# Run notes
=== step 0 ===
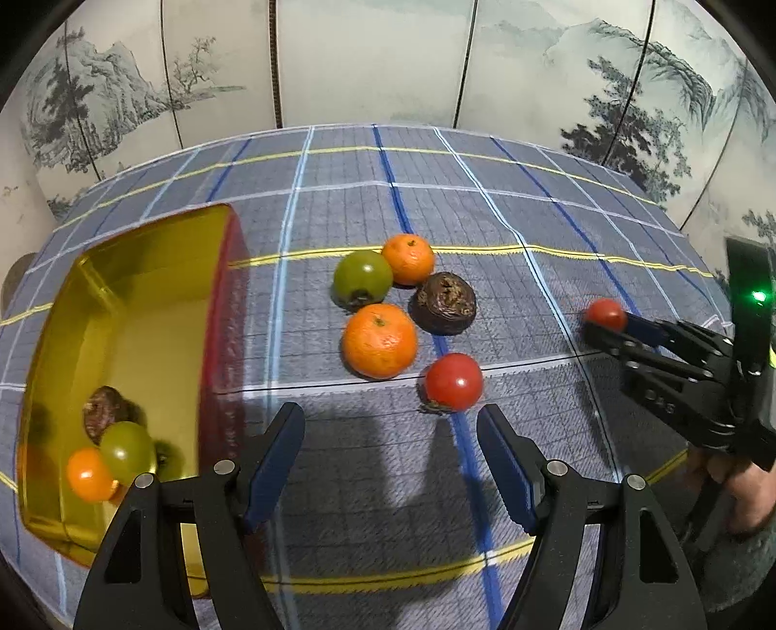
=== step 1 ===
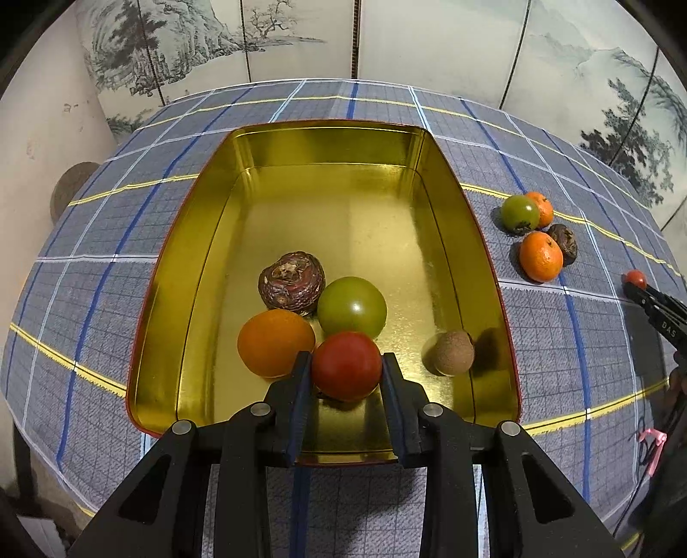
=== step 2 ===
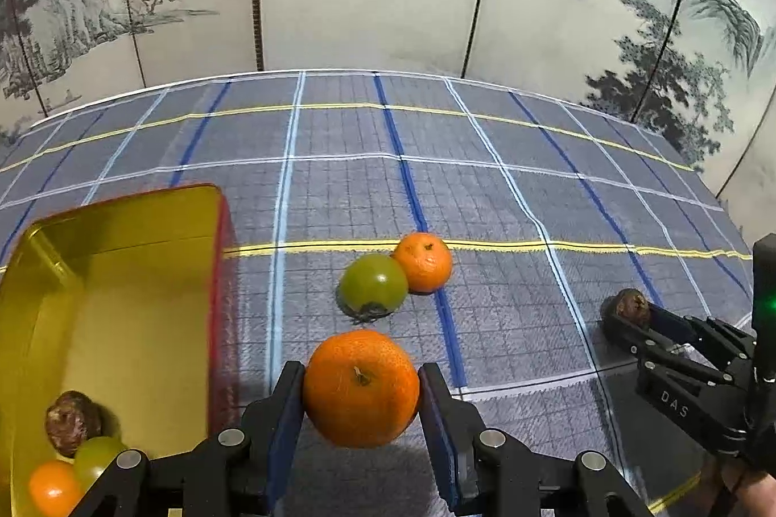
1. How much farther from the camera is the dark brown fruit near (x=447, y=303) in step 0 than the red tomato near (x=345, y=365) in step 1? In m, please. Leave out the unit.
0.071
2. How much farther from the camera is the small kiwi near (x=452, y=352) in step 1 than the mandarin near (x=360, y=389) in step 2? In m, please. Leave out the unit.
0.025
